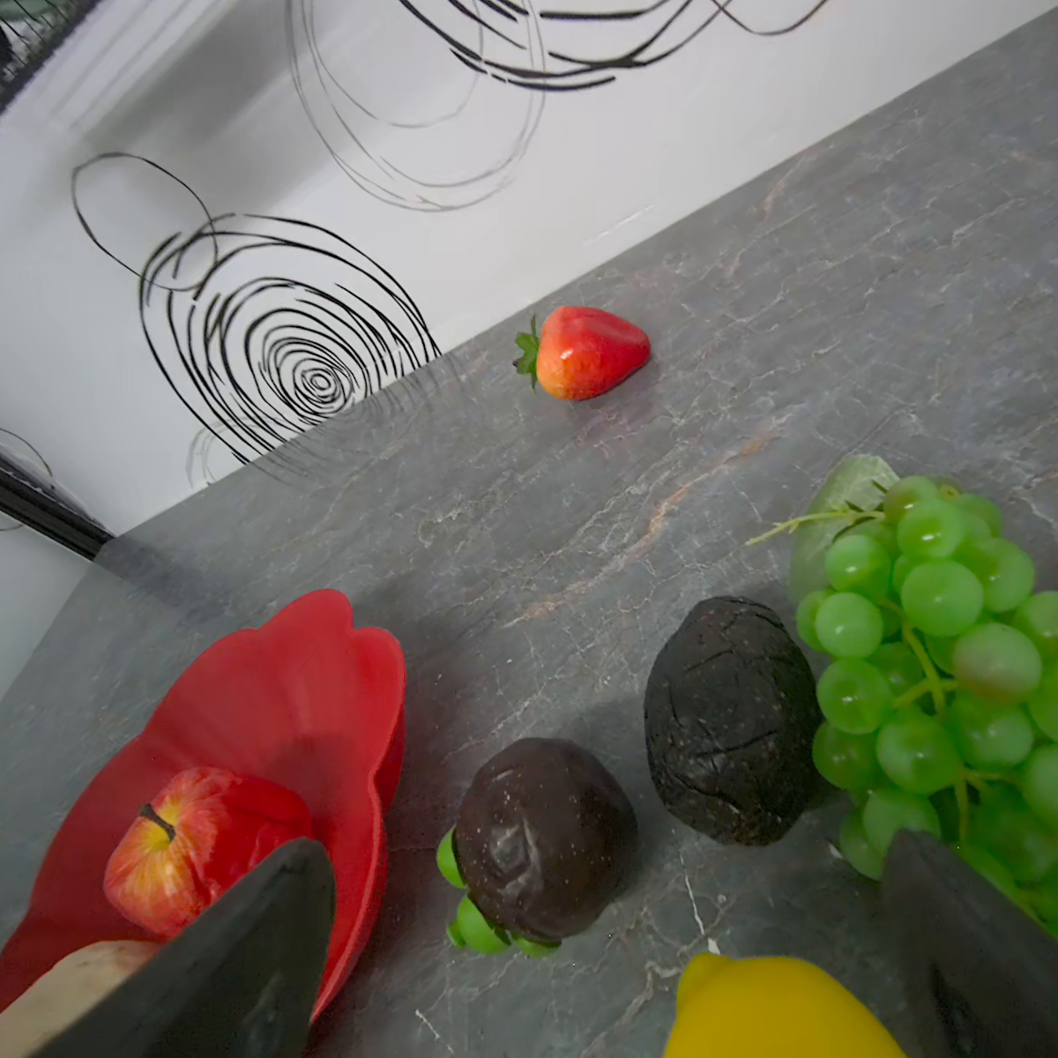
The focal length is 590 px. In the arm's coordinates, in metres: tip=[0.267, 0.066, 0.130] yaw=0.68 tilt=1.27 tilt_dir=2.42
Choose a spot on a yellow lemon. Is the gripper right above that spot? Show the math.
Yellow lemon: at (757, 1008)
Going straight down, the gripper lands at: (755, 952)
Error right in the image ≈ 0.000 m
Error up in the image ≈ -0.011 m
Image right, in the arm's axes = (cos(yaw), sin(yaw)) = (cos(0.68), sin(0.68)) = (0.778, 0.629)
Image up, in the arm's axes = (-sin(yaw), cos(yaw)) = (-0.629, 0.778)
Move = error right × image right + error up × image up = 0.000 × (0.778, 0.629) + (-0.011) × (-0.629, 0.778) = (0.007, -0.009) m
New position = tip + move = (0.267, 0.066) + (0.007, -0.009) = (0.274, 0.057) m
Length of the move = √(0.007² + (-0.009)²) = 0.011 m
Lined up (within 0.02 m)? 0.011 < 0.02, so yes
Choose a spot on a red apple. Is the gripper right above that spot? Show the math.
Red apple: at (216, 821)
Going straight down, the gripper lands at: (755, 952)
Error right in the image ≈ -0.217 m
Error up in the image ≈ 0.060 m
Image right, in the arm's axes = (cos(yaw), sin(yaw)) = (cos(0.68), sin(0.68)) = (0.778, 0.629)
Image up, in the arm's axes = (-sin(yaw), cos(yaw)) = (-0.629, 0.778)
Move = error right × image right + error up × image up = -0.217 × (0.778, 0.629) + 0.060 × (-0.629, 0.778) = (-0.207, -0.090) m
New position = tip + move = (0.267, 0.066) + (-0.207, -0.090) = (0.060, -0.024) m
Length of the move = √((-0.207)² + (-0.090)²) = 0.226 m
Lined up (within 0.02 m)? 0.226 ≥ 0.02, so no
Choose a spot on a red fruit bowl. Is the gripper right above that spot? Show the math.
Red fruit bowl: at (281, 707)
Going straight down, the gripper lands at: (755, 952)
Error right in the image ≈ -0.269 m
Error up in the image ≈ 0.140 m
Image right, in the arm's axes = (cos(yaw), sin(yaw)) = (cos(0.68), sin(0.68)) = (0.778, 0.629)
Image up, in the arm's axes = (-sin(yaw), cos(yaw)) = (-0.629, 0.778)
Move = error right × image right + error up × image up = -0.269 × (0.778, 0.629) + 0.140 × (-0.629, 0.778) = (-0.297, -0.060) m
New position = tip + move = (0.267, 0.066) + (-0.297, -0.060) = (-0.030, 0.006) m
Length of the move = √((-0.297)² + (-0.060)²) = 0.303 m
Lined up (within 0.02 m)? 0.303 ≥ 0.02, so no
